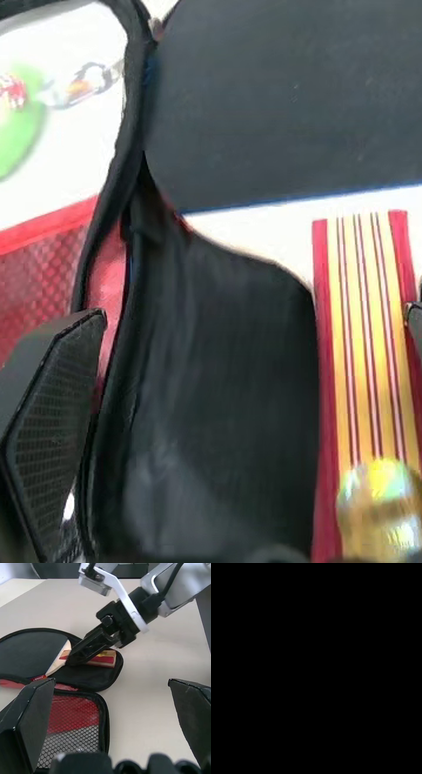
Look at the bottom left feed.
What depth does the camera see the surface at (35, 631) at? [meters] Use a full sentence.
The distance from the camera to the surface at (35, 631) is 0.402 m.
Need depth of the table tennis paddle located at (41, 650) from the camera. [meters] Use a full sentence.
In camera coordinates, the table tennis paddle located at (41, 650) has a depth of 0.343 m.
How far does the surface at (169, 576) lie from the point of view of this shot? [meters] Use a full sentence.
The surface at (169, 576) lies at roughly 0.210 m from the camera.
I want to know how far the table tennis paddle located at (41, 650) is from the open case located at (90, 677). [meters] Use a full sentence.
The real-world distance between the table tennis paddle located at (41, 650) and the open case located at (90, 677) is approximately 0.133 m.
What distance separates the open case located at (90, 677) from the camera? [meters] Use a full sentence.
In this image, the depth of the open case located at (90, 677) is roughly 0.276 m.
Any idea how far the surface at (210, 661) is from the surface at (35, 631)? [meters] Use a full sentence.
The estimated distance from the surface at (35, 631) to the surface at (210, 661) is 0.369 m.
